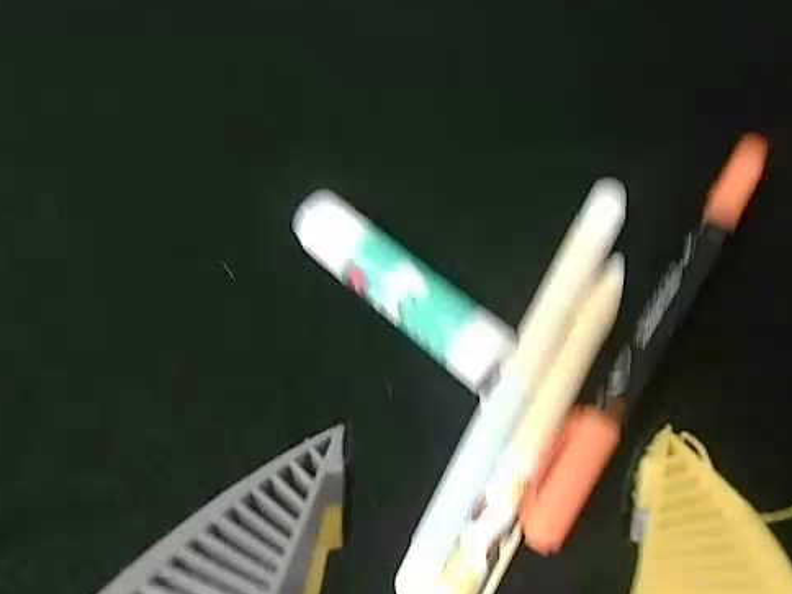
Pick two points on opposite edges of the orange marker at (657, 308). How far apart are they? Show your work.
True span: about 14.8 cm
Edges: (529, 545), (753, 134)
Span in pixels = sqrt((753 - 529)^2 + (545 - 134)^2) = 468 px
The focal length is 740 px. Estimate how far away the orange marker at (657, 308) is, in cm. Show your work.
Distance = focal length * true span / span in pixels = 740 * 14.8 / 468 = 23.4 cm
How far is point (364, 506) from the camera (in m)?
0.23
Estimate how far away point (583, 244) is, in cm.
23.9
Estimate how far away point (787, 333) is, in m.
0.22
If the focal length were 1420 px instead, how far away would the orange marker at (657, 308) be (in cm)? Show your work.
Distance = focal length * true span / span in pixels = 1420 * 14.8 / 468 = 44.9 cm
